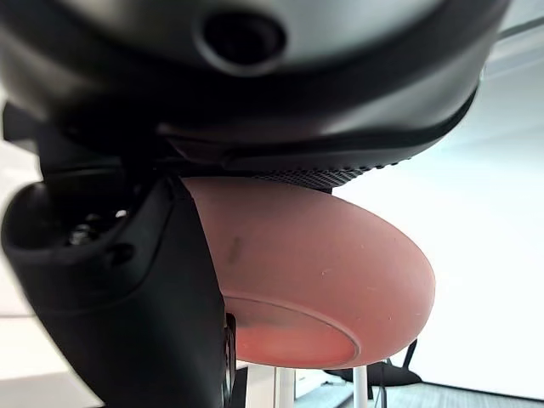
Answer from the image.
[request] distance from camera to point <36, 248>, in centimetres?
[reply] 4.8 cm
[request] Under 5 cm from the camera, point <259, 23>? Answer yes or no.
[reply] yes
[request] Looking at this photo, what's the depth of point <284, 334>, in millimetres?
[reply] 154 mm
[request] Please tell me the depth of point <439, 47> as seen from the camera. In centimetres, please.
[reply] 4.3 cm
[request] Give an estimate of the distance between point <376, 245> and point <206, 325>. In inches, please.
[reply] 2.5 in
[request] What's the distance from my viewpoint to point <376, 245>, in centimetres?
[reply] 9.4 cm
